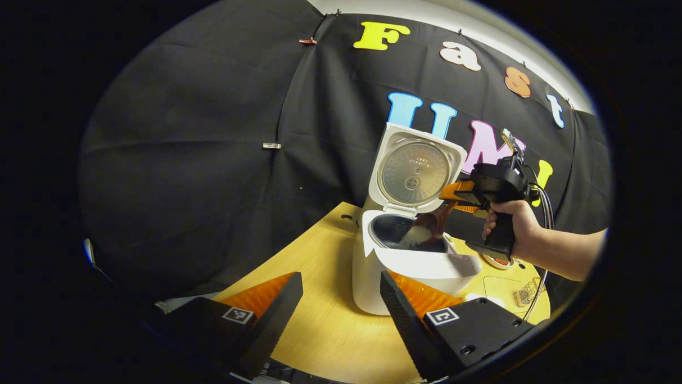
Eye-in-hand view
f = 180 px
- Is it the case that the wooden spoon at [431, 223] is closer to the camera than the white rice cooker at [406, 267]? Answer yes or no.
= no
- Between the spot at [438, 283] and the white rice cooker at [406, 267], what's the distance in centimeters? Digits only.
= 7.0
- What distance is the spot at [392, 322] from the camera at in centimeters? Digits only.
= 27.5
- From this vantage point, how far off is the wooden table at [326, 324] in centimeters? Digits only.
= 25.6
